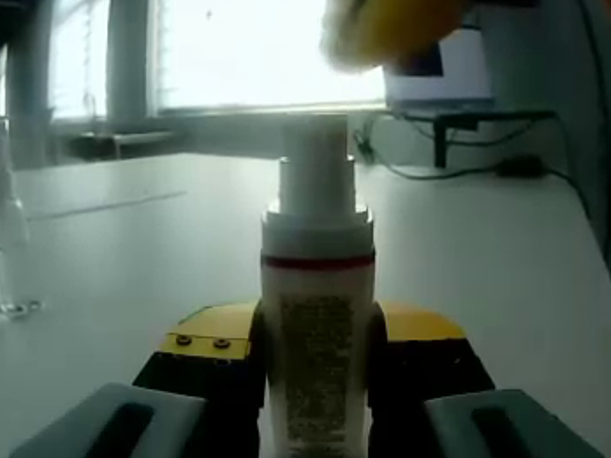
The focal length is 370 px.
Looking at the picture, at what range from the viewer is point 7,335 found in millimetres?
161

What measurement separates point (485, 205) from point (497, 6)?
0.796m

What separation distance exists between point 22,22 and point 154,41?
322.7 cm

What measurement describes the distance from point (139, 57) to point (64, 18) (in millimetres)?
1805

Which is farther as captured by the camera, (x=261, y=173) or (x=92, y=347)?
(x=261, y=173)

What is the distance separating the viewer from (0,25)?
3102 millimetres

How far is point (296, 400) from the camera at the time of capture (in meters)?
0.099

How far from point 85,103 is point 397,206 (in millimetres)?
3101

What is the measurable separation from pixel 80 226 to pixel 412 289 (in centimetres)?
37.0

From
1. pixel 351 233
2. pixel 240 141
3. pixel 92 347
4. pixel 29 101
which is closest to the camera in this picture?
pixel 351 233

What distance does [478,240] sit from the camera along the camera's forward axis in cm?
32.1

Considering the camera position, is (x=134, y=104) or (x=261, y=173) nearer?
(x=261, y=173)

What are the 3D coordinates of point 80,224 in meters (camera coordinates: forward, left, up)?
(0.396, 0.270, -0.008)

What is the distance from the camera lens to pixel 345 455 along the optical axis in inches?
4.09

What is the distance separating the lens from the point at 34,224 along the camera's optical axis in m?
0.382

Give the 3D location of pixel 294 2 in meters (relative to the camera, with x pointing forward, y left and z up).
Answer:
(1.403, 0.045, 0.966)

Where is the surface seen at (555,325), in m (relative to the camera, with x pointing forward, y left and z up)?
(0.169, -0.134, -0.061)

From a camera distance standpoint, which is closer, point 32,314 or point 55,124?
point 32,314

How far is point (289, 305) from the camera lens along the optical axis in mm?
92

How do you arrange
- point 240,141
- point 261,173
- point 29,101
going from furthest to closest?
1. point 29,101
2. point 240,141
3. point 261,173

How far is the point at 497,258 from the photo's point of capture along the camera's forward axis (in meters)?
0.275

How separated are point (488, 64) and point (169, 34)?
1.817 m

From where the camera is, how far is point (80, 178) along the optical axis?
71.9 centimetres
